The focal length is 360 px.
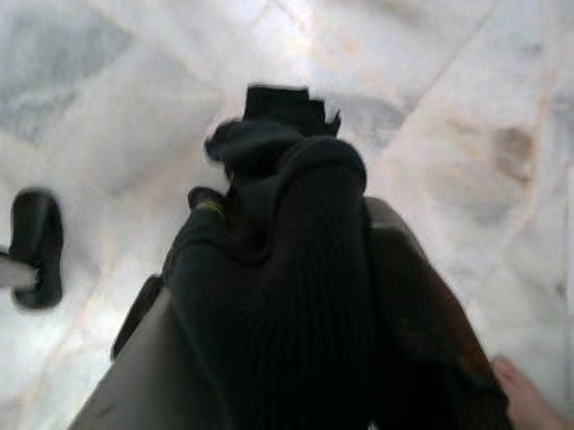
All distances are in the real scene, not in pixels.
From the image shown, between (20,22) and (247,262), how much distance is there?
27.87 inches

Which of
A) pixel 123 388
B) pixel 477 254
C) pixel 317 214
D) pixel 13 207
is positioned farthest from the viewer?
pixel 477 254

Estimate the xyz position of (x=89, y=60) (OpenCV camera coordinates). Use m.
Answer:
(-0.315, -0.237, 0.578)

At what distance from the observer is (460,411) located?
62mm

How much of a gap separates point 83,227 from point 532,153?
821mm

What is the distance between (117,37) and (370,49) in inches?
16.61

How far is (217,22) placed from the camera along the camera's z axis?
59.9 cm

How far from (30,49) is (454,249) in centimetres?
79.5

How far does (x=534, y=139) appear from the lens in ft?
2.304

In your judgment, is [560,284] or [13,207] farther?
[560,284]

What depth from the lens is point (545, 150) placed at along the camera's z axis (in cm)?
70.8

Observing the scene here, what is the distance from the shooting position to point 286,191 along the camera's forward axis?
0.222ft

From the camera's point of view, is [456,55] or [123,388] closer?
[123,388]

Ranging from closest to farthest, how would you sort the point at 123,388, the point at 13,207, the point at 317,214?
the point at 317,214
the point at 123,388
the point at 13,207

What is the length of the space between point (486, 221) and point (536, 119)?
220mm

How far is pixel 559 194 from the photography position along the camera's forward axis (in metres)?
0.723

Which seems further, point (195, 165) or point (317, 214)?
point (195, 165)

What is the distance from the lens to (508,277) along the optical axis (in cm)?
72.2

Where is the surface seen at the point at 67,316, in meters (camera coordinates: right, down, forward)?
(-0.355, 0.173, 0.587)

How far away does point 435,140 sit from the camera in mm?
665

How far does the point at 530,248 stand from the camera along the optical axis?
0.724 metres

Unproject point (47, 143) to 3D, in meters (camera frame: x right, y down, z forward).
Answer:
(-0.376, -0.103, 0.570)

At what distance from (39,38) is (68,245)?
1.067 ft
